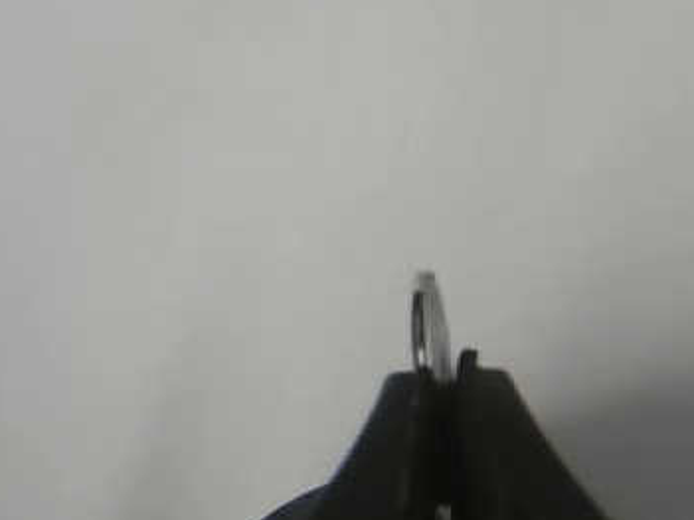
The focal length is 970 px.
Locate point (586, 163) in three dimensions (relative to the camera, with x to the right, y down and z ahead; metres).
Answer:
(0.073, -0.030, 0.290)

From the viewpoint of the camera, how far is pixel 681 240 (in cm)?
26.1

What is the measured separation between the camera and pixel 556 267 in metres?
0.285

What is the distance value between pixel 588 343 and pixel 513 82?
0.098m

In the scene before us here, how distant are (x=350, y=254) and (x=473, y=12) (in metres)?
0.097

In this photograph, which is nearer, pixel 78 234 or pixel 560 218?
pixel 560 218

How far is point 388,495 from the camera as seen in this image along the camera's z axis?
8.7 centimetres

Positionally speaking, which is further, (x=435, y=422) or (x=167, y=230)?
(x=167, y=230)

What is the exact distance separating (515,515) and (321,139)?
0.300m

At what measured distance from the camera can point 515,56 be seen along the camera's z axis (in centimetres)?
32.4

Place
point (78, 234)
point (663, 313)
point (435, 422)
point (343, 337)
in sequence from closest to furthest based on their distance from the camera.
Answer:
1. point (435, 422)
2. point (663, 313)
3. point (343, 337)
4. point (78, 234)

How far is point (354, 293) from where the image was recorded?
338 millimetres

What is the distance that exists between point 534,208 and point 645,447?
0.273 ft

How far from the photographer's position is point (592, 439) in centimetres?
26.1

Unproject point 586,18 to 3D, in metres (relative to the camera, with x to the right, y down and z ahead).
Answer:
(0.078, -0.079, 0.309)

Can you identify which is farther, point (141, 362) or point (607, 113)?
point (141, 362)

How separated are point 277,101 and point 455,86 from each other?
91 mm

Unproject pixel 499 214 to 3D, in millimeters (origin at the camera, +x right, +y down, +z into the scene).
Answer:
(49, -14, 306)

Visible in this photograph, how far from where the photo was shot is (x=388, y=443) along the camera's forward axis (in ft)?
0.315

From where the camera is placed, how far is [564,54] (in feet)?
1.016

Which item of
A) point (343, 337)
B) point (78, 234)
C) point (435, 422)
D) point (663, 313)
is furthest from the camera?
point (78, 234)

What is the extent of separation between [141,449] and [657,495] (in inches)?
8.34

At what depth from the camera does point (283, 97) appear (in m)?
0.399
